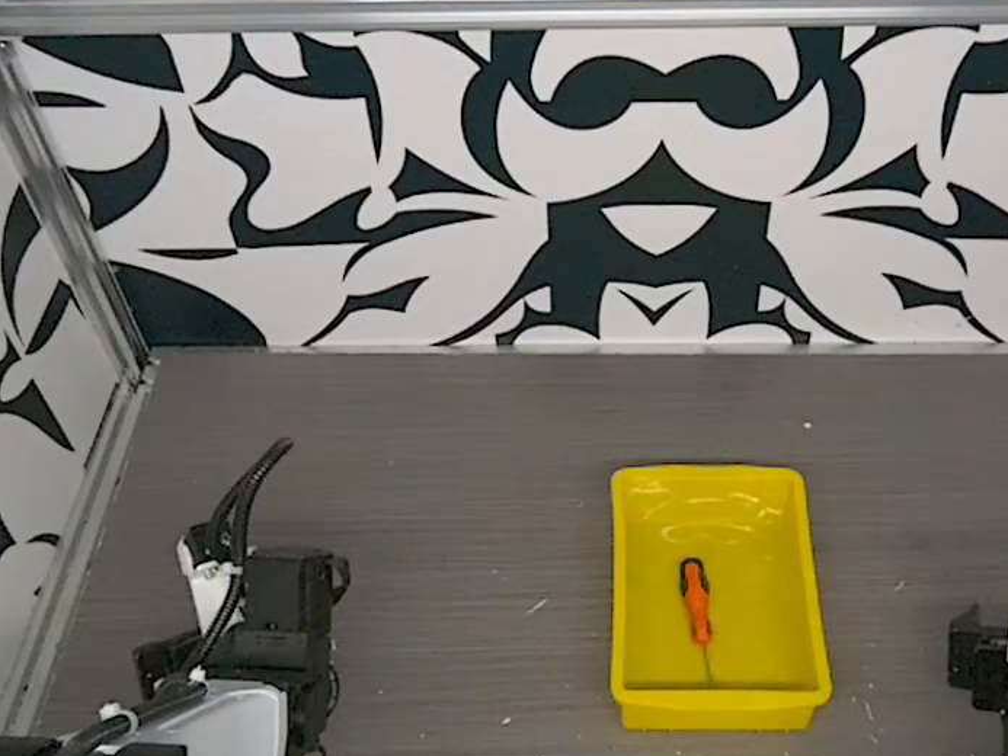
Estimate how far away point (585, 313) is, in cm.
125.4
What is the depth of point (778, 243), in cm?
118.1
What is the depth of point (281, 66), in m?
1.018
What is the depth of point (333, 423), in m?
1.224
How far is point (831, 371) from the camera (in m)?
1.260
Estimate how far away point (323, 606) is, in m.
0.784
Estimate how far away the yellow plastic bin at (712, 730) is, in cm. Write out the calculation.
Real size ≈ 15.9 cm
Endpoints: (618, 726), (805, 734)
Size in pixels = √((805 − 618)² + (734 − 726)²) = 187 px
Focal length ≈ 1100 px
Depth = focal length × real size / size in pixels = 1100 × 15.9 / 187 = 93.5 cm
